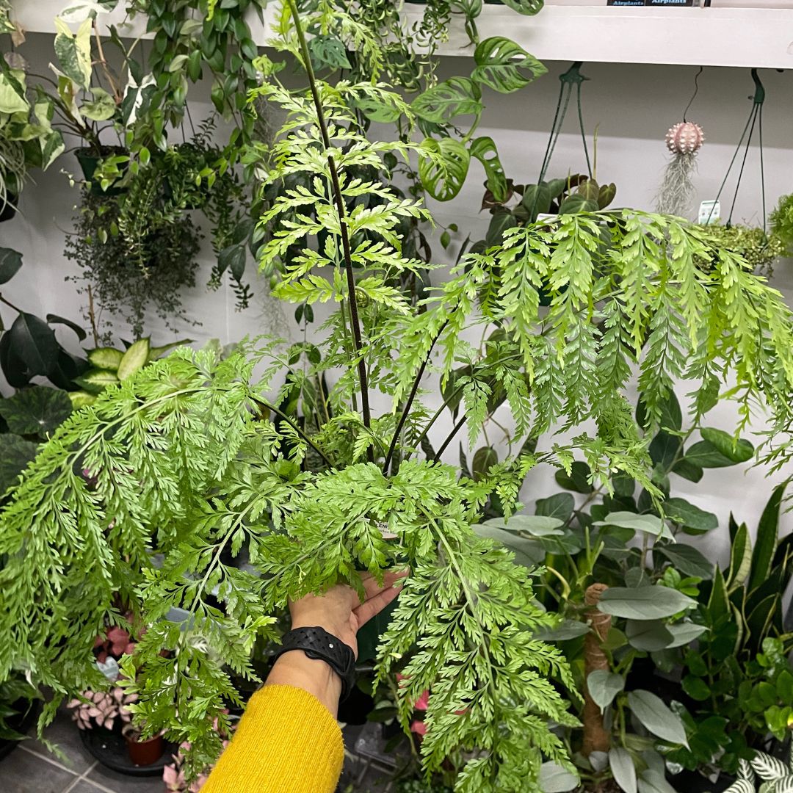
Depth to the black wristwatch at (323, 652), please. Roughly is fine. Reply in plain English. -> The black wristwatch at (323, 652) is at a depth of 0.85 m.
